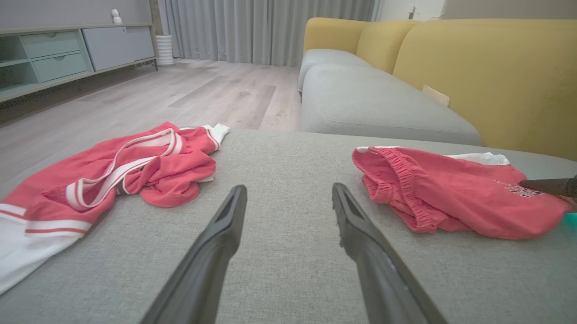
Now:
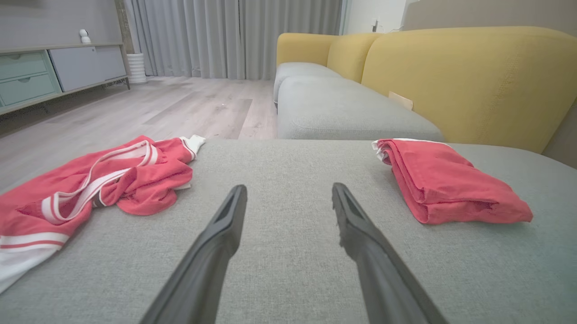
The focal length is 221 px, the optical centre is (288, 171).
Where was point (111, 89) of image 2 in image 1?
[139, 70]
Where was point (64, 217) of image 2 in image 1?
[87, 204]
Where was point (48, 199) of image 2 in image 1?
[73, 185]
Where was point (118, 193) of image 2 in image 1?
[142, 182]
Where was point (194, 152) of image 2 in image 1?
[218, 142]
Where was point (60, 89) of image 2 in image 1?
[92, 68]
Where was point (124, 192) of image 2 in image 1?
[147, 181]
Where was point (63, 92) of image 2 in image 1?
[95, 71]
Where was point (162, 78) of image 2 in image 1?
[189, 61]
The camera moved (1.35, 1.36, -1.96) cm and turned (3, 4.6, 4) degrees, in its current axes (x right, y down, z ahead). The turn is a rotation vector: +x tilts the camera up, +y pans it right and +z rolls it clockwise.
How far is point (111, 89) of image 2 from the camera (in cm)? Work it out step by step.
Match in image 1: (139, 70)
Lens distortion: too large to triangulate
Depth by eye ~ 256.9 cm
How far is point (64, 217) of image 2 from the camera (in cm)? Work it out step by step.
Match in image 1: (87, 204)
Lens distortion: too large to triangulate
Depth by eye ~ 24.7 cm
